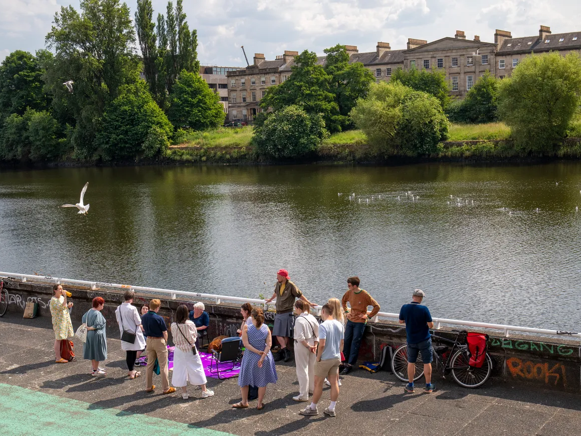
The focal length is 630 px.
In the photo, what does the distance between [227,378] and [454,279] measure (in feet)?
54.6

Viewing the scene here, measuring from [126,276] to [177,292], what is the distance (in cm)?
1546

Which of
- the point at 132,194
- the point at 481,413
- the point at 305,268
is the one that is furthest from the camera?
the point at 132,194

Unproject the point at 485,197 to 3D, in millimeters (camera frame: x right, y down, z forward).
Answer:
(14377, -1482, 46912)

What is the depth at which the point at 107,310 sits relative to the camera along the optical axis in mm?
15240

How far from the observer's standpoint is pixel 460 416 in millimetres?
9487

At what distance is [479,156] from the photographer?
72.7 metres

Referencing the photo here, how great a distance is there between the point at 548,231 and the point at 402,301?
48.9ft

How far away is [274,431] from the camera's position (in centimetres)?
933

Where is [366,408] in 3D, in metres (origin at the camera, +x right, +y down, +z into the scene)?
(1.20, 3.01, 10.00)

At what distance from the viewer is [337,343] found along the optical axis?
989 centimetres

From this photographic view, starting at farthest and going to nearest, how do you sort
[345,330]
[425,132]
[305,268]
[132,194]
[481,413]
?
[425,132], [132,194], [305,268], [345,330], [481,413]

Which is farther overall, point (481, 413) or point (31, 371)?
point (31, 371)

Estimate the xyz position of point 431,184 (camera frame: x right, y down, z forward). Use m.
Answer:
(12.49, -2.98, 56.23)

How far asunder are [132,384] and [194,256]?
21.8m

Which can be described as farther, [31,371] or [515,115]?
[515,115]

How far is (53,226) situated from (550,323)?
33978 millimetres

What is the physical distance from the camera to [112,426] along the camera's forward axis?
959 centimetres

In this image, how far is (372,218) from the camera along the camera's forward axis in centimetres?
4151

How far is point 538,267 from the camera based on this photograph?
2761 cm

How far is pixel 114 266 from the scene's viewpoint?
3142 cm

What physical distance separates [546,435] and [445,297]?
50.9 ft

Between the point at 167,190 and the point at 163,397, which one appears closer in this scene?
the point at 163,397
